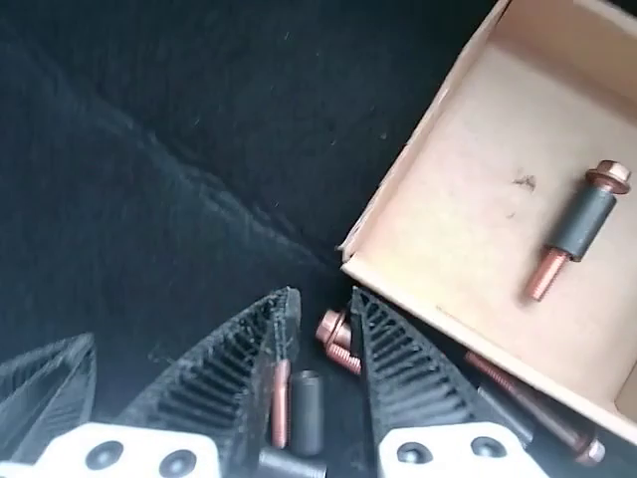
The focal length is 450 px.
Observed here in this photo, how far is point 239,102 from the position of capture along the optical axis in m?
0.248

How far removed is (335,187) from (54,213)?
15.8 cm

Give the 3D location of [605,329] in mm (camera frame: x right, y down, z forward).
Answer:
(144, 48, 225)

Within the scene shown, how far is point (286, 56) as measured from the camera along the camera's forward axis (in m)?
0.247

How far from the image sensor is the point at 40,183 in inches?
10.05

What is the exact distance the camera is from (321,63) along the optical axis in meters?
0.246

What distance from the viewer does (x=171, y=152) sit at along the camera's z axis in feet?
0.824

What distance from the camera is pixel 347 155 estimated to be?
24.4cm

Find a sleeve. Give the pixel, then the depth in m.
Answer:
(306,410), 0.218 m

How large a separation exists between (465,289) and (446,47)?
12.9 centimetres

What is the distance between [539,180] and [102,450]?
227 millimetres

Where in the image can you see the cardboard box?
(468, 249)

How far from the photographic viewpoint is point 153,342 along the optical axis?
0.247m

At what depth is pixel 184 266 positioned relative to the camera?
24.8cm

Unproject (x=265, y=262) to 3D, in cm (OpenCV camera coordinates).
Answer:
(-2.7, 1.6, 24.3)

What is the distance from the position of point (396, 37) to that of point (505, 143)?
81 mm
